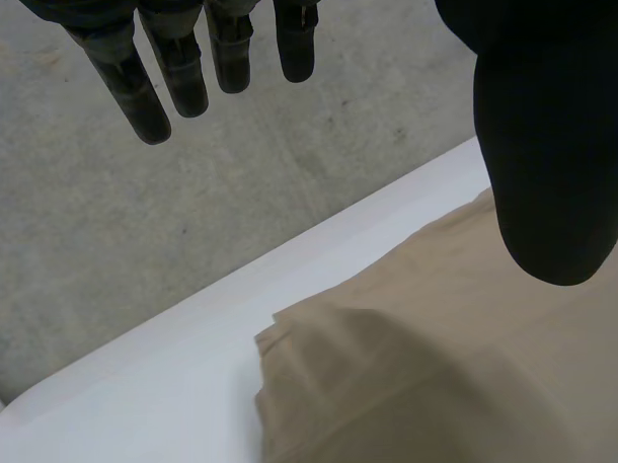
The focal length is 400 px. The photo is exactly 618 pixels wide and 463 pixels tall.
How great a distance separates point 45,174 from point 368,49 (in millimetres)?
548

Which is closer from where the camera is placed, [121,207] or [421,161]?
[121,207]

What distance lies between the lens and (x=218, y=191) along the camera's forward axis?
0.64 meters

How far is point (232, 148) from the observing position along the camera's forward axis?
640 mm

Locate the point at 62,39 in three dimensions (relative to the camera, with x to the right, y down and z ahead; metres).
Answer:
(-0.346, -0.270, 0.552)

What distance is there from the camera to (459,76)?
74.0 cm

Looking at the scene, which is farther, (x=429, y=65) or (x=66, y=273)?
(x=429, y=65)

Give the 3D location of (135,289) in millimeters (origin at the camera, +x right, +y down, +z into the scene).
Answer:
(-275, 92, 627)

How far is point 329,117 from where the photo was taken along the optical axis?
2.229ft

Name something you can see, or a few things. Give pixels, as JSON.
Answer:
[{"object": "leg hems", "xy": [317, 339]}]

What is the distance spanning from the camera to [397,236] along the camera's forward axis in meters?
0.53

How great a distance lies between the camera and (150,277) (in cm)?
63.1

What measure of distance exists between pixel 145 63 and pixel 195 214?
0.23 meters

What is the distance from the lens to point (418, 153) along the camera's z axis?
29.03 inches

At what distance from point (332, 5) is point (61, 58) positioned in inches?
16.62

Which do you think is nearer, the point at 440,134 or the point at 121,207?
the point at 121,207

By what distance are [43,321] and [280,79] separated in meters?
0.53

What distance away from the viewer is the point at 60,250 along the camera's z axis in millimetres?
589
